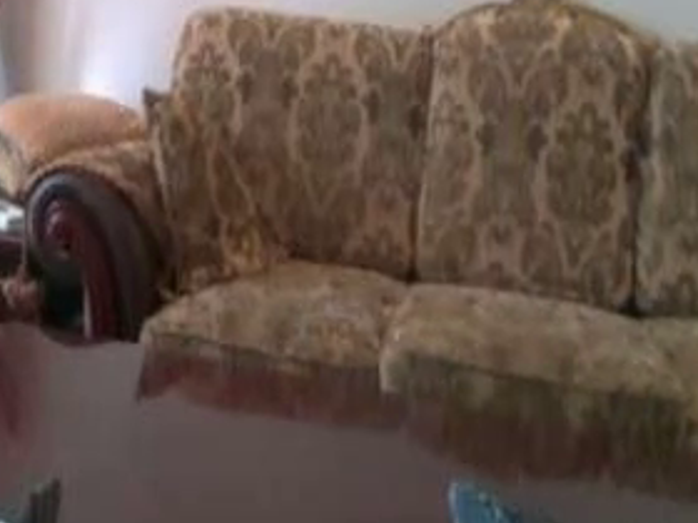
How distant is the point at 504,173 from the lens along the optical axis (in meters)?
2.224

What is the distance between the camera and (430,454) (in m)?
1.158

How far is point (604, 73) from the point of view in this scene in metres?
2.205

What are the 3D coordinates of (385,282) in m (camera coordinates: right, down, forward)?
(0.083, 0.039, 2.136)

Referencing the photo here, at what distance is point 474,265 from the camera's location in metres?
2.226

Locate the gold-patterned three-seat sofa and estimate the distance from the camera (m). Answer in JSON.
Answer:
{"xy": [574, 225], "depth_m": 2.198}

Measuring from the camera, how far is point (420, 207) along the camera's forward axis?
89.34 inches

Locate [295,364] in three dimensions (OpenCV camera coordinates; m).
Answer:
(-0.097, 0.132, 1.404)

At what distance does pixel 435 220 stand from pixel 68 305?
3.234 feet

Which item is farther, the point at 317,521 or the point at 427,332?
the point at 427,332

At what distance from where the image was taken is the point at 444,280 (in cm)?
224.1

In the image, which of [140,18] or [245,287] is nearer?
[245,287]

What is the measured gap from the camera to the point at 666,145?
7.151 feet

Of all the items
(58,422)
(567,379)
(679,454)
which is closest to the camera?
(58,422)

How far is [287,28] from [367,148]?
35.3cm

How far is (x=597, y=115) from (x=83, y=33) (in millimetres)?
1658

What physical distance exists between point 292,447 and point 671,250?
53.84 inches

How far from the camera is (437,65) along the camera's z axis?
229.3 centimetres
